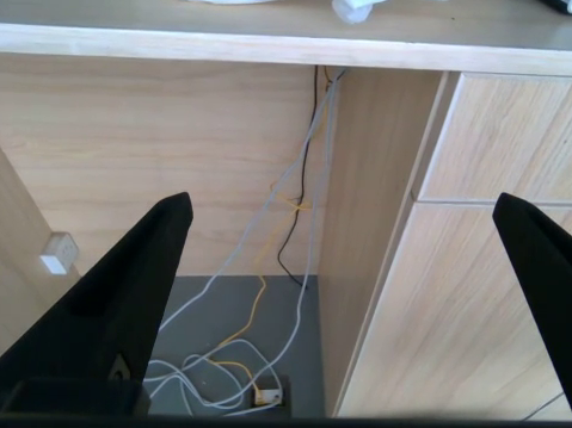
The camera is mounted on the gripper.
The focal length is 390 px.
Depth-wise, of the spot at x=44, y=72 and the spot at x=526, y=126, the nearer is the spot at x=526, y=126.
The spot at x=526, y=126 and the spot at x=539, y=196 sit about 9.7 cm from each other.
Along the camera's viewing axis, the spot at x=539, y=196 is 36.1 cm out.
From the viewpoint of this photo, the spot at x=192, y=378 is 105.8 cm away.
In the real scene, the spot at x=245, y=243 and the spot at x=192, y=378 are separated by 39.0 cm, point to point.
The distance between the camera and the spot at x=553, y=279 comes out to 9.4 cm.
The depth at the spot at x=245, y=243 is 115.8 cm.
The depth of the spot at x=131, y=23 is 25.7 cm.
